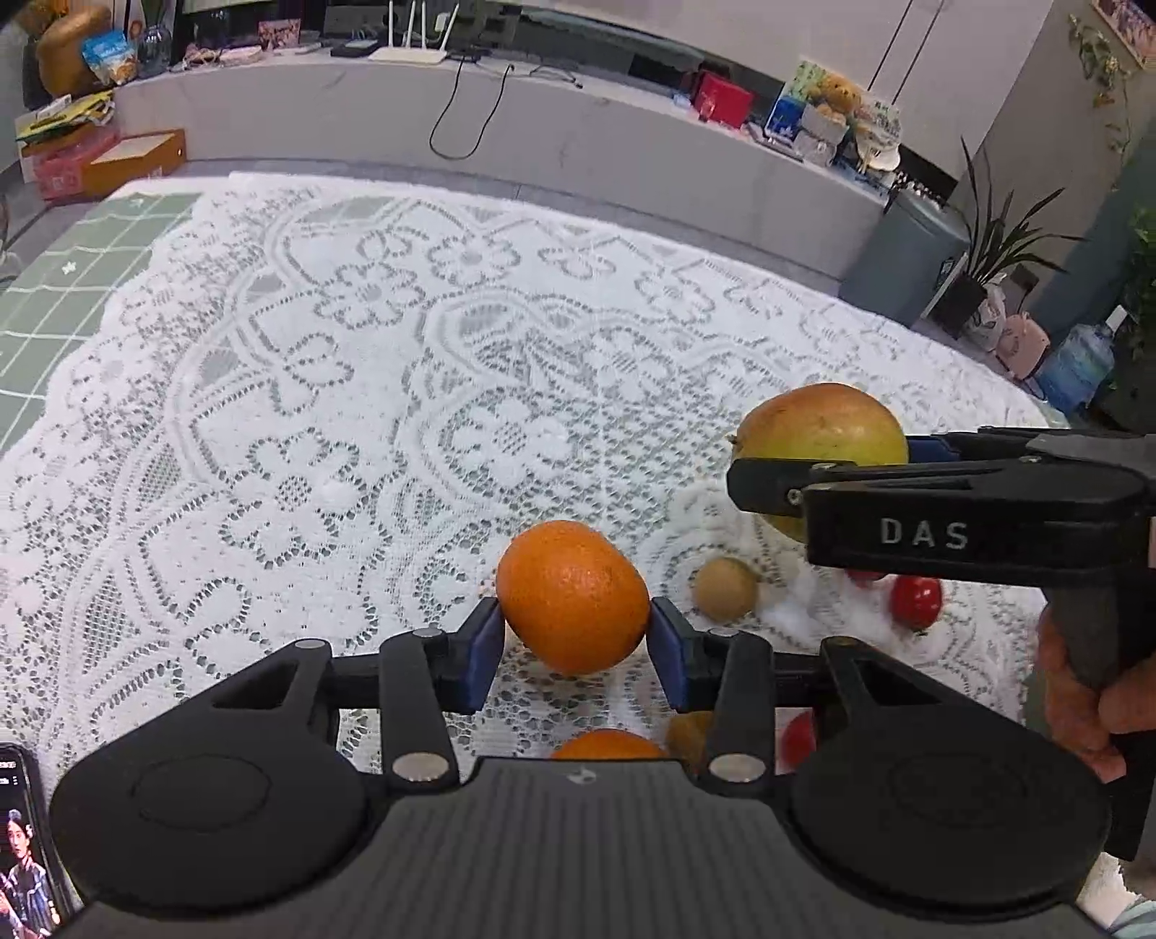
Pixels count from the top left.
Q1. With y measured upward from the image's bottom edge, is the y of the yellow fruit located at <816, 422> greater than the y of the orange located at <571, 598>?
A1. yes

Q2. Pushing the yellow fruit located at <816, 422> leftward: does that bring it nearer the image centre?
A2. yes

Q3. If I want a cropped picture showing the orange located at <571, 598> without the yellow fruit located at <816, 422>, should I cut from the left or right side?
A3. right

